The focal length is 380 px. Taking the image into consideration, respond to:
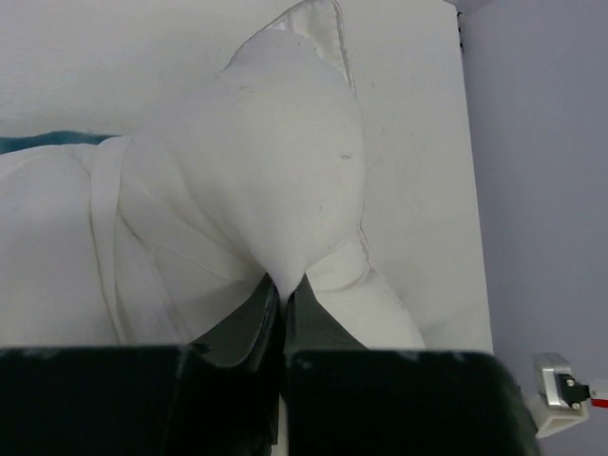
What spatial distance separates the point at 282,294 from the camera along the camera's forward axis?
0.11 metres

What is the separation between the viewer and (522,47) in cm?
64.7

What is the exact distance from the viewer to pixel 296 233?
139mm

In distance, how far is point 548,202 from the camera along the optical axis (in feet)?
2.14

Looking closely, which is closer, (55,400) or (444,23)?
(55,400)

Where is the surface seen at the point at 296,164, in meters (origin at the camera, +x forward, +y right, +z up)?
(0.147, -0.002, 0.026)

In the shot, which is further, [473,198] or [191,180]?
[473,198]

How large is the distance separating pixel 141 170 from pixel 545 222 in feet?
2.33

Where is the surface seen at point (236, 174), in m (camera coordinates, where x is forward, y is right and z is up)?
(0.140, -0.024, 0.021)

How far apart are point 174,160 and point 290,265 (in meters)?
0.06

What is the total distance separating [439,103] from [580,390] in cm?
47.9

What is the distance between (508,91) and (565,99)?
0.311 feet

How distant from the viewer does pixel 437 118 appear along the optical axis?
629 mm

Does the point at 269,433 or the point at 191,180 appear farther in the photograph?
the point at 191,180

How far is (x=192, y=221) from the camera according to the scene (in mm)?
146

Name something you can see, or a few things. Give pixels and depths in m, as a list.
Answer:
- fabric (283,285): 0.121 m
- pillow (285,161): 0.146 m

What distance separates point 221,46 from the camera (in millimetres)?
395

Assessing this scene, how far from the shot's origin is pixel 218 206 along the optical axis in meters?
0.14
